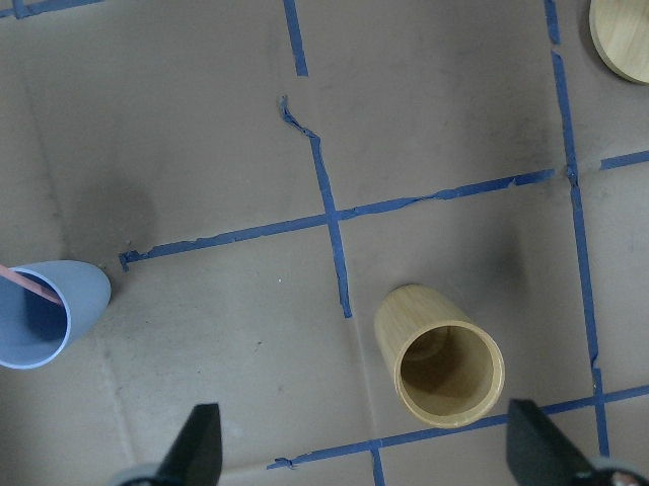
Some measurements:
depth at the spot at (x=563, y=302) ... 46.6 centimetres
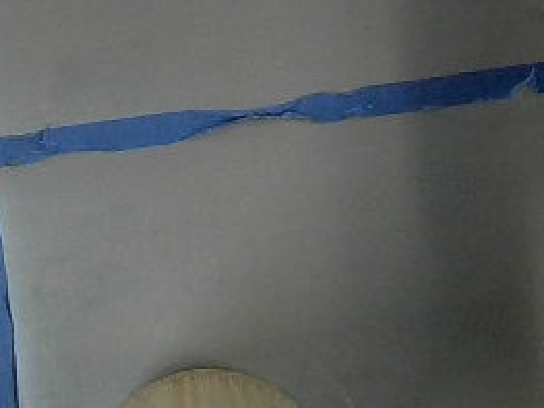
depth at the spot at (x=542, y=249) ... 32.1 centimetres
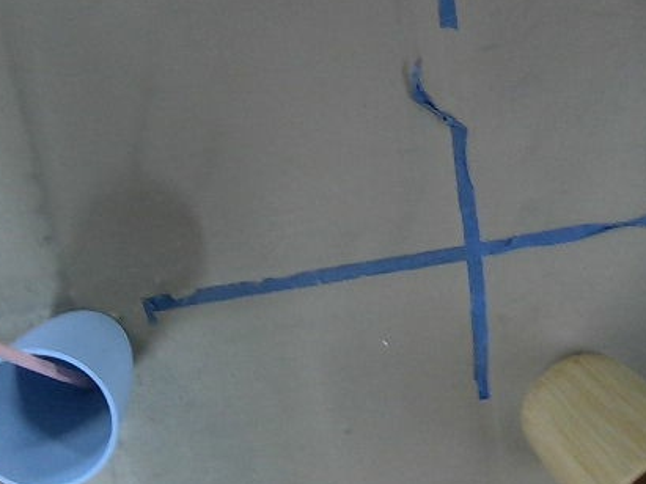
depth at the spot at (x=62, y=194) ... 43.0 centimetres
